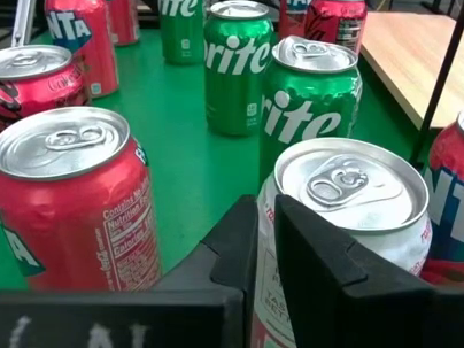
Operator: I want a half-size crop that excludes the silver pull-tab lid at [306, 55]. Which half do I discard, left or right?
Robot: right
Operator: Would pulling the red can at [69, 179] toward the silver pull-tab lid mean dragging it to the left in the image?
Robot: no
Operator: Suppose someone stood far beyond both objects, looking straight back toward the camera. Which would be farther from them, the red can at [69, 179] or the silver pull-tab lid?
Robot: the red can
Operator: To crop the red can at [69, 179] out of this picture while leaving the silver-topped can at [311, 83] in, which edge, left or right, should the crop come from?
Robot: left
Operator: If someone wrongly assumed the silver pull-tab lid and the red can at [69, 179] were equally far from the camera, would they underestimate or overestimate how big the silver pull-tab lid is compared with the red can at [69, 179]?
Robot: underestimate
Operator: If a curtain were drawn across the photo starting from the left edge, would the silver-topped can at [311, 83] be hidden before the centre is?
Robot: no
